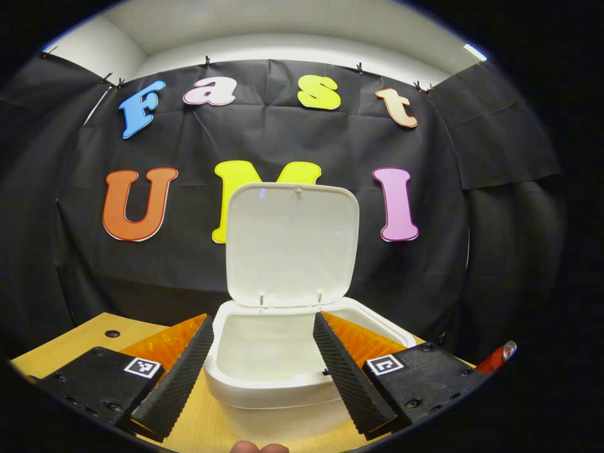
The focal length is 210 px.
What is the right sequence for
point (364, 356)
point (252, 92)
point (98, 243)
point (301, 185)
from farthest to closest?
point (252, 92), point (98, 243), point (301, 185), point (364, 356)

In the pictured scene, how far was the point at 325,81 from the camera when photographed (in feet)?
2.27

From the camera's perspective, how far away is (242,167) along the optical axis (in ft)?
1.97

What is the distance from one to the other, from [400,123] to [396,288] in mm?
752

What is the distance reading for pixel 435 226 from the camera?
2.140ft

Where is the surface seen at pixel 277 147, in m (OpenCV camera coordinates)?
(-0.074, -0.296, 0.633)

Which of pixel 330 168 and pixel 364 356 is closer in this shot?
pixel 364 356

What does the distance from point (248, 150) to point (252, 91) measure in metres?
0.34

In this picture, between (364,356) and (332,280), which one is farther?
(332,280)

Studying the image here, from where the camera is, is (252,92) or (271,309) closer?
(271,309)

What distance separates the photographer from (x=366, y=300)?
682 mm

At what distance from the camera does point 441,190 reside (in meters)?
0.66

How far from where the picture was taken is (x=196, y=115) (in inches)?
22.91

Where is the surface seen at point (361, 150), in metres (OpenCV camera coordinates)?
(0.227, -0.315, 0.693)

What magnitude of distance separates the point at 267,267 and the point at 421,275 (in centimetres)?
63.1

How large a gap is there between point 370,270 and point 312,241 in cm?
47.3

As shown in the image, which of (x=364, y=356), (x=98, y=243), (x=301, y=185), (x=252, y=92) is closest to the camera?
(x=364, y=356)

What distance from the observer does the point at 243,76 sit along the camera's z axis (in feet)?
2.09

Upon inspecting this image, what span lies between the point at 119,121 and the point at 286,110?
0.70 metres

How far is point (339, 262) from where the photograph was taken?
0.942 feet

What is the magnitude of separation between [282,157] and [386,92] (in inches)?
27.51

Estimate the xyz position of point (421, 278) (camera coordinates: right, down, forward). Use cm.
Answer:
(44.5, 20.5, 64.2)

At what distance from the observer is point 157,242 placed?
20.16 inches
